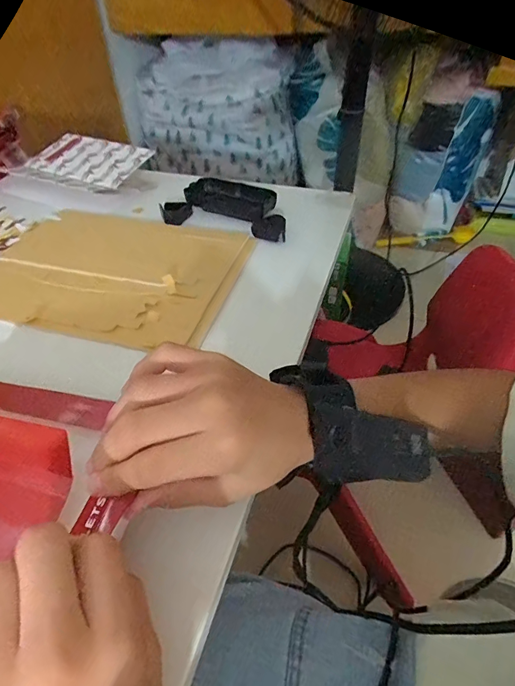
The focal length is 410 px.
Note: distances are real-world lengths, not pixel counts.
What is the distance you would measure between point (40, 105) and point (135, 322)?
0.992 metres

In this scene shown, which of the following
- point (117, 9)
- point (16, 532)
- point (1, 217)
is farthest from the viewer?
point (117, 9)

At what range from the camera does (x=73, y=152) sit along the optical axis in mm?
565

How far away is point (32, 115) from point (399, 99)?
90.1 centimetres

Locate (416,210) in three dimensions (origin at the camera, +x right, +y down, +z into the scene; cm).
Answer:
(54.0, -45.1, 138.4)

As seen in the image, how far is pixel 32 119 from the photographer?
1.014 meters

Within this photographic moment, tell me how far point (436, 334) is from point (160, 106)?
1.072 metres

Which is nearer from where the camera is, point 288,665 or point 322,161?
point 288,665

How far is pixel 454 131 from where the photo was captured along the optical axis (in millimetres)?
1148

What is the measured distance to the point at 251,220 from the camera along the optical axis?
483 mm

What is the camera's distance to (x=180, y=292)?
1.273 feet

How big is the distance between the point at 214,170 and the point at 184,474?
1.289 metres

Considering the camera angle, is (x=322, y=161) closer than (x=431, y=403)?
No

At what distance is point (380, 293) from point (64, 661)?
3.690 ft

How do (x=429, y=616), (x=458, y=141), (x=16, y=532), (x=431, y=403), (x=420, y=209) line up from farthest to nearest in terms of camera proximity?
1. (x=420, y=209)
2. (x=458, y=141)
3. (x=429, y=616)
4. (x=431, y=403)
5. (x=16, y=532)

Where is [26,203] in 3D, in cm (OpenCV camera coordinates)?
(-29.7, -18.0, 52.5)

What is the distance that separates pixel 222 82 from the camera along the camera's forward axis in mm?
1193

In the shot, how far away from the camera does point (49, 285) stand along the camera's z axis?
0.397 metres

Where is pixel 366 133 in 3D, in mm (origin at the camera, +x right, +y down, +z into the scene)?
(340, -655, 1271)

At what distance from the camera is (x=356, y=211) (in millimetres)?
1414

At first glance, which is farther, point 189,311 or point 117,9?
point 117,9

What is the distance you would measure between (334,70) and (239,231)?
33.80 inches

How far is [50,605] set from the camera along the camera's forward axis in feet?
0.443
